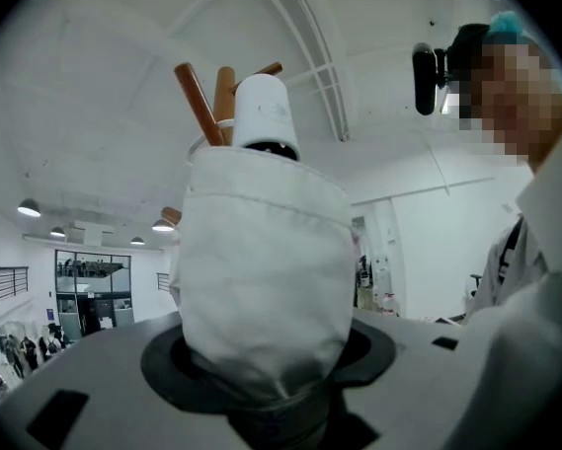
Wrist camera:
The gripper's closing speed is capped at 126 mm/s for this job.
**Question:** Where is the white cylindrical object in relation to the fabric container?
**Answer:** It is sticking out of the open top of the fabric container.

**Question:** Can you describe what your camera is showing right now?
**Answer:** A white fabric bag holding brown rods and a white cylindrical object stands in front of the gripper in a bright white room, with a person at the right and hanging lamps in the background.

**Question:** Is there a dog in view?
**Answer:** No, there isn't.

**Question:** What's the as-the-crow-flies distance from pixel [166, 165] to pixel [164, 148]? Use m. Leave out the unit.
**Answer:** 0.48

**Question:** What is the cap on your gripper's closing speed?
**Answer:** My gripper's closing speed is capped at 126 mm/s.

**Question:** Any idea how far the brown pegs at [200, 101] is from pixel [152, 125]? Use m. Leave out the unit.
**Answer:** 3.12

